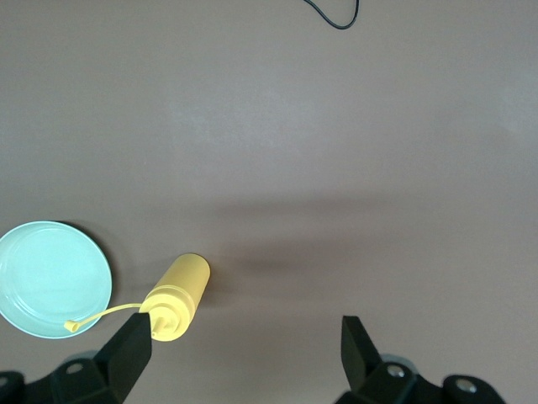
Query: Test item: indicate whether the yellow squeeze bottle at pixel (171, 303) is located left or right of the gripper.
Result: left
Query: Distance of the yellow squeeze bottle at pixel (171, 303) from the lens? A rough figure will do.
Result: 39 cm
